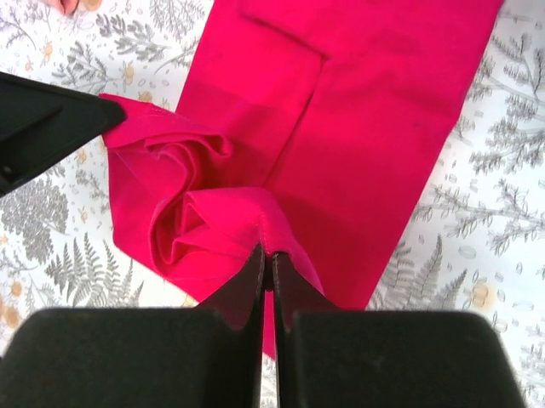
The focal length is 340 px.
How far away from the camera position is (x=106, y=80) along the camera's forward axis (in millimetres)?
355

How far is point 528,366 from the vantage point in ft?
0.689

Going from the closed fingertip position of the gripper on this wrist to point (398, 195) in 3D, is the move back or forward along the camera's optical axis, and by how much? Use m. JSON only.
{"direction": "forward", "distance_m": 0.085}

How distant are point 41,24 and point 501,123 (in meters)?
0.493

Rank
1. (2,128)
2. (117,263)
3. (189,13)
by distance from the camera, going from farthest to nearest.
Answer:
(117,263)
(189,13)
(2,128)

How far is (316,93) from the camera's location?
0.826 ft

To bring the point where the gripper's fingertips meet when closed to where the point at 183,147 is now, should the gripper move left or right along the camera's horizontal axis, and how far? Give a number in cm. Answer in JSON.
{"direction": "left", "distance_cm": 5.3}

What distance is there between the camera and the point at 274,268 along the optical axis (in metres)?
0.113

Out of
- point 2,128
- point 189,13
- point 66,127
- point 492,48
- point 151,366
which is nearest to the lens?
point 151,366

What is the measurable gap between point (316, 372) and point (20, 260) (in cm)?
51.1

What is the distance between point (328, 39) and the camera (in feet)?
0.793

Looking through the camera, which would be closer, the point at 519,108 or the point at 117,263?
the point at 519,108

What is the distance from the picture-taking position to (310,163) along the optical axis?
0.257m

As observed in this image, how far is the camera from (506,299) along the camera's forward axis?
21.4cm

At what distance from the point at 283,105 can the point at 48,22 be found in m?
0.334

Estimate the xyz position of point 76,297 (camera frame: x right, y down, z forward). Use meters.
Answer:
(-0.225, 0.103, 0.379)

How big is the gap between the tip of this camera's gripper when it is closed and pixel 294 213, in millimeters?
115

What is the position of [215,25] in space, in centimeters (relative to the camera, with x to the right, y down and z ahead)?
(-4.9, -15.9, 28.8)

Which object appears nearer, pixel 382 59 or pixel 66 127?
pixel 66 127

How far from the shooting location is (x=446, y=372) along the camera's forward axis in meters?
0.030

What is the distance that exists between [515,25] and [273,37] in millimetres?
163

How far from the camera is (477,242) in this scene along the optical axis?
0.220 metres

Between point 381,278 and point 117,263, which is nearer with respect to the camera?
point 381,278

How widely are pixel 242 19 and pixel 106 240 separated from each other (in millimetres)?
259

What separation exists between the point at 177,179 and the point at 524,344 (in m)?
0.245

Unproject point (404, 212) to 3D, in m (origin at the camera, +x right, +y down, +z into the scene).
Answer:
(0.092, 0.003, 0.235)

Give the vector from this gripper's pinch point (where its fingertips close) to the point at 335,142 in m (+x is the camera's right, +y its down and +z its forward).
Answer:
(0.048, -0.068, 0.098)
